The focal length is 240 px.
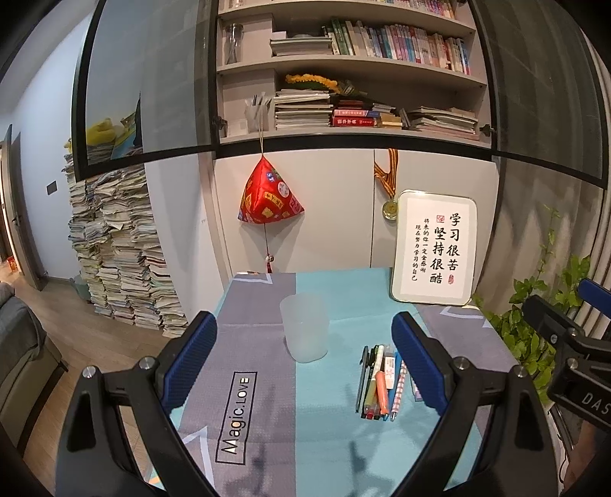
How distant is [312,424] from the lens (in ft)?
0.81

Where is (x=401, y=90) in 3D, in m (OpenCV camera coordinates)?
(0.415, -0.702, 0.794)

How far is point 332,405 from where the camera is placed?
0.27 meters

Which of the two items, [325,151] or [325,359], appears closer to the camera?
[325,359]

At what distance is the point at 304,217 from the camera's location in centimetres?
75.9

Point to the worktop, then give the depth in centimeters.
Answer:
[267,382], 31.3 centimeters

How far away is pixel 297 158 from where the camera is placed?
0.68 meters

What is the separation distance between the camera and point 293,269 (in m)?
0.84

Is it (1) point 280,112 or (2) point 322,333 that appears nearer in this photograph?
(2) point 322,333

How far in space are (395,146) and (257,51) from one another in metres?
0.60

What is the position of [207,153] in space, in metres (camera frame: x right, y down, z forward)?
(-0.320, -0.311, 0.665)

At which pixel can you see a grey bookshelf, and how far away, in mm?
(344, 69), 664 mm

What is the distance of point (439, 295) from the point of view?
1.457 ft

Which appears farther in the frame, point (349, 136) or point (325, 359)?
point (349, 136)

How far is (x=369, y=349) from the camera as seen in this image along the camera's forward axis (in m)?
0.36

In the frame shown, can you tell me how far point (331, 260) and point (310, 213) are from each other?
0.605 feet

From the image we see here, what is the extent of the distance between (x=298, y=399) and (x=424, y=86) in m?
1.19

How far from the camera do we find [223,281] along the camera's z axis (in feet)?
2.71

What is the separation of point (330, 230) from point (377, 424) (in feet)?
2.02
